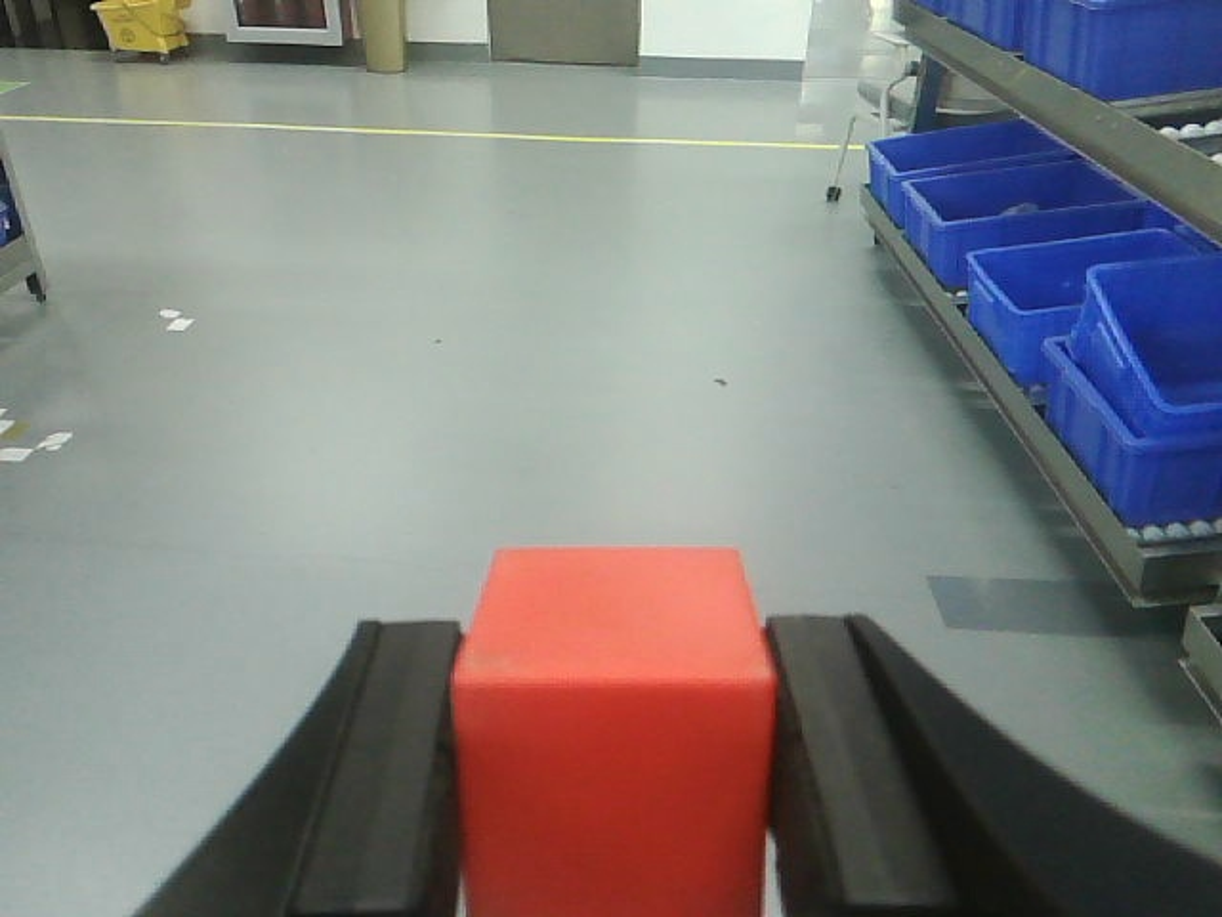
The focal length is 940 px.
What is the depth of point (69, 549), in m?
1.671
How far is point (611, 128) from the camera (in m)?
4.155
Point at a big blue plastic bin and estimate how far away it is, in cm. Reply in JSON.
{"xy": [1156, 478], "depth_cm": 135.6}
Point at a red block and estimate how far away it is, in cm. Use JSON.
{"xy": [617, 679], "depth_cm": 9.8}
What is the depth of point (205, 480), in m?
1.854
